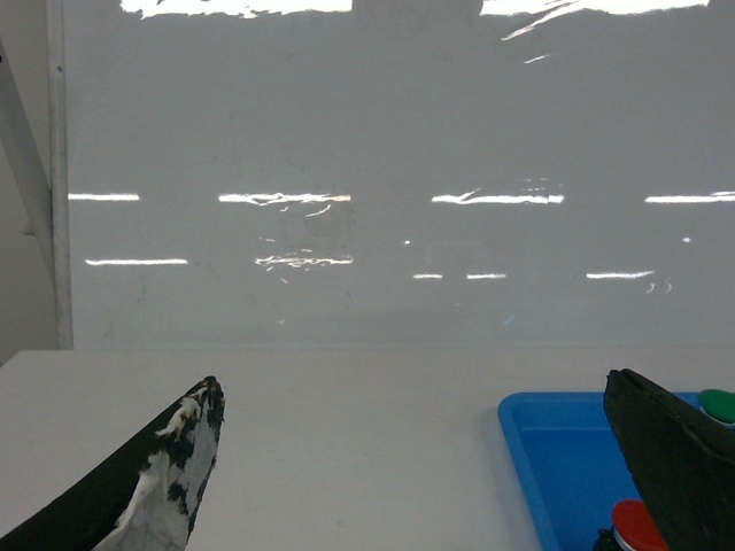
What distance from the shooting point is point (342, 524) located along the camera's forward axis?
0.38 meters

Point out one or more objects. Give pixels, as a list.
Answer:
- box (551, 459)
- red button (637, 522)

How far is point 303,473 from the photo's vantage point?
0.42m

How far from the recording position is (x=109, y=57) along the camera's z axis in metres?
0.56

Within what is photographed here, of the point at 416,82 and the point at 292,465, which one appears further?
the point at 416,82

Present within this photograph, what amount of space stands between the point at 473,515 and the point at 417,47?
515 millimetres

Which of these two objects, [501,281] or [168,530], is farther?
[501,281]

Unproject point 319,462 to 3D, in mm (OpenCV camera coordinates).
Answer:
(-53, 160, 434)

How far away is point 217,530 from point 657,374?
0.49 metres

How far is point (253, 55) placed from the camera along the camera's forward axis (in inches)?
22.12

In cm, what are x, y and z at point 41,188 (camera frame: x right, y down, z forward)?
(-42.0, -12.7, 58.3)

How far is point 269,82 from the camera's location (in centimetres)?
56.5

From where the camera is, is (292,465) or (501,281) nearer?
(292,465)

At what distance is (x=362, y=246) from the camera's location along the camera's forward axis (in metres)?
0.60

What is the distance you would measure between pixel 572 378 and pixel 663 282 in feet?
0.69

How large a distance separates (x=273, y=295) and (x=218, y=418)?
52.7cm

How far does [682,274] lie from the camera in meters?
0.62

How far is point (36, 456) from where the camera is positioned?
1.440 feet
